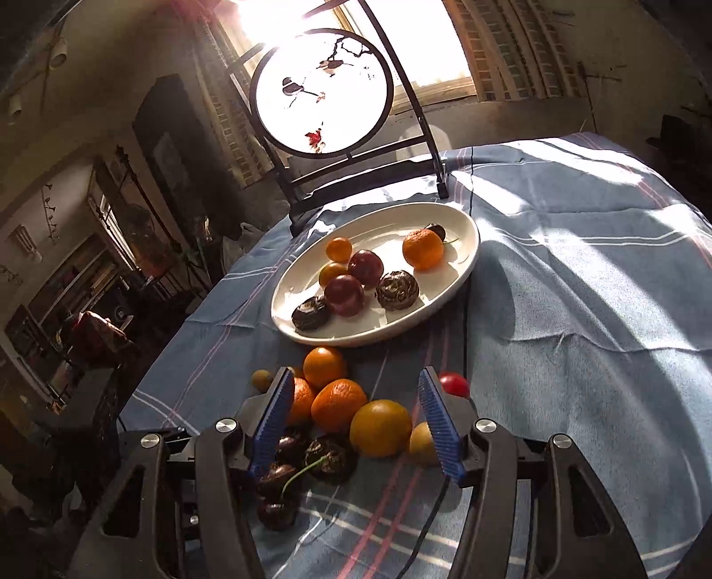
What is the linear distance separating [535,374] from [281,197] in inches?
58.49

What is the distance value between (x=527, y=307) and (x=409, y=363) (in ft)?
0.361

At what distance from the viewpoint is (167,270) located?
2283 mm

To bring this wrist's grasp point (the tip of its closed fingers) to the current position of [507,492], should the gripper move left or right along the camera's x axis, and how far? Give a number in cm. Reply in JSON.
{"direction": "right", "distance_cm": 3.6}

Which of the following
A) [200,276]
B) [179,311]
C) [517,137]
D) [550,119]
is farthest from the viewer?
[179,311]

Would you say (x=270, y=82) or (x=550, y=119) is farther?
(x=550, y=119)

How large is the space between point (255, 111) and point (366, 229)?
38.7 cm

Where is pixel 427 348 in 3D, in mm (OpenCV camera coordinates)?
(59, 38, 223)

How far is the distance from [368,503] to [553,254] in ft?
0.928

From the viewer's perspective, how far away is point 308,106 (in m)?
0.449

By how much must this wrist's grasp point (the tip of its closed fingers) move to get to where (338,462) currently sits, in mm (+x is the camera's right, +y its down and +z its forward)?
(-14, 67, 28)

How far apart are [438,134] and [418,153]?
0.453ft

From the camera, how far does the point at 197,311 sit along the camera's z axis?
1.643 ft

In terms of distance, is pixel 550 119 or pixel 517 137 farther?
pixel 517 137

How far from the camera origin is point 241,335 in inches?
14.40

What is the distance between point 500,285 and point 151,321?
12.927ft

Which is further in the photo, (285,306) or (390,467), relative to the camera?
(285,306)

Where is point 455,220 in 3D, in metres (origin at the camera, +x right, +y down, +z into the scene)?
(0.118, -0.101, 0.308)

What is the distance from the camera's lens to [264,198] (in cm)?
149.4

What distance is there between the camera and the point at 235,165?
1124 mm

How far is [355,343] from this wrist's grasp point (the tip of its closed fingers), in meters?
0.092

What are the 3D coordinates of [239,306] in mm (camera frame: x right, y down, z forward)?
(-203, 5, 441)

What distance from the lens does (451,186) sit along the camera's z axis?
0.469 m

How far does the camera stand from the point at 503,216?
1.053 ft

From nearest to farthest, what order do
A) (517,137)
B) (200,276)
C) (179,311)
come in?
(517,137)
(200,276)
(179,311)

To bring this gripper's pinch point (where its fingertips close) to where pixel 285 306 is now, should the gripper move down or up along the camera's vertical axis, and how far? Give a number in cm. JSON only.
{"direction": "up", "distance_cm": 3.3}

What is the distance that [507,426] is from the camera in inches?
5.22
